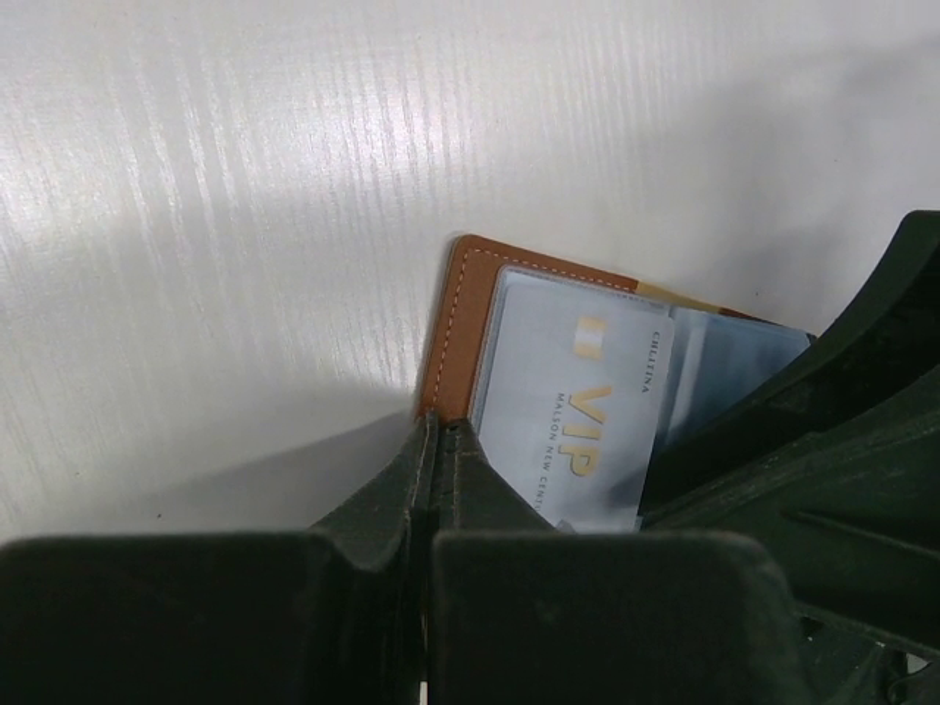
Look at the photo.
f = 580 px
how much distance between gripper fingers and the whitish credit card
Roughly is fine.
0.04 metres
